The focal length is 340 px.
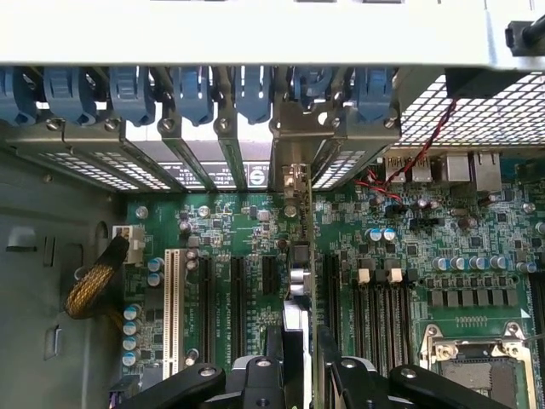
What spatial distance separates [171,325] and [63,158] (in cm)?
12.1

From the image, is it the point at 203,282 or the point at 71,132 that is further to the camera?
the point at 203,282

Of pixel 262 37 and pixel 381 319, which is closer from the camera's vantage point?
pixel 262 37

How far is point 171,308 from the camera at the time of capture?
21.1 cm

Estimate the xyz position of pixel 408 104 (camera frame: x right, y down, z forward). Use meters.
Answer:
(0.052, -0.040, 0.128)

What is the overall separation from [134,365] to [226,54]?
20.4 cm

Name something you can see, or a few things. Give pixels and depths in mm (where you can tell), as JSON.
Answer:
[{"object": "long white connector", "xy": [174, 310], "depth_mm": 210}, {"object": "parallel black memory strips", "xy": [383, 315], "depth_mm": 222}, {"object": "green board", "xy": [478, 230], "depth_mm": 234}, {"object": "gpu", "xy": [295, 272]}]

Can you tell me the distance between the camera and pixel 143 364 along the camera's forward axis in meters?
0.21

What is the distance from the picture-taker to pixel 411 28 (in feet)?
0.27

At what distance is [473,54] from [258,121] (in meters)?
0.07

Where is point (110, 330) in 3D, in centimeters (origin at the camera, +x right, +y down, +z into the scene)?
(-10.1, 7.6, 20.7)

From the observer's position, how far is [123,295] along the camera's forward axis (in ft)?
0.72

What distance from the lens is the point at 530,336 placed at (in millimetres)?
225

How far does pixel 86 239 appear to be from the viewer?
0.621 ft

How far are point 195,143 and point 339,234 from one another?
133 millimetres

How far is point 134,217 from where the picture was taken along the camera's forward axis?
0.744 feet

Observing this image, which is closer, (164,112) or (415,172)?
(164,112)

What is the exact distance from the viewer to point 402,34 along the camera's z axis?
0.273 ft
